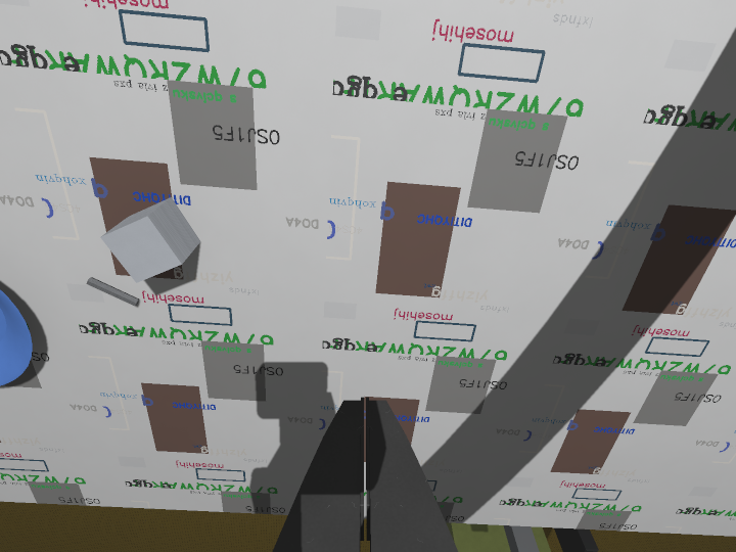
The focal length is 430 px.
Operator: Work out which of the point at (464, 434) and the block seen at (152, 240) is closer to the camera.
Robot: The block seen at (152, 240).
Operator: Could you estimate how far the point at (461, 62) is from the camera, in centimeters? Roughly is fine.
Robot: 27 cm.
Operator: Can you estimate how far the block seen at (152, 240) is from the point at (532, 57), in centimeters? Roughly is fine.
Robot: 28 cm.
